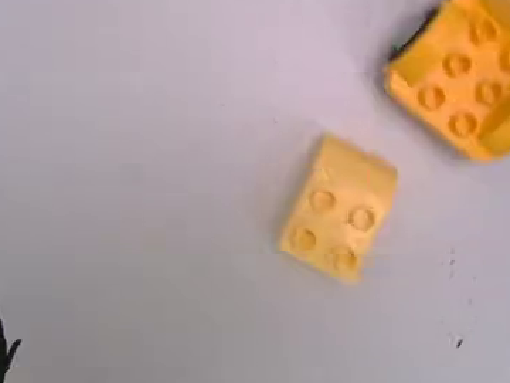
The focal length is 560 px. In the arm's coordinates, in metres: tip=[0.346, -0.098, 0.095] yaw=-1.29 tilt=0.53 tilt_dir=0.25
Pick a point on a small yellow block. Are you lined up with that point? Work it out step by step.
Small yellow block: at (346, 196)
Going straight down, the gripper lands at: (266, 232)
Error right in the picture: about 0.029 m
Error up in the picture: about 0.015 m
Picture right, in the arm's axes = (cos(yaw), sin(yaw)) = (cos(-1.29), sin(-1.29)) = (0.277, -0.961)
Picture up, in the arm's axes = (-sin(yaw), cos(yaw)) = (0.961, 0.277)
Move = error right * picture right + error up * picture up = 0.029 * (0.277, -0.961) + 0.015 * (0.961, 0.277) = (0.022, -0.024) m
Goal = tip + move = (0.346, -0.098) + (0.022, -0.024) = (0.368, -0.122) m
Length of the move = sqrt(0.022^2 + (-0.024)^2) = 0.033 m
Lined up (within 0.02 m)? 0.033 >= 0.02, so no
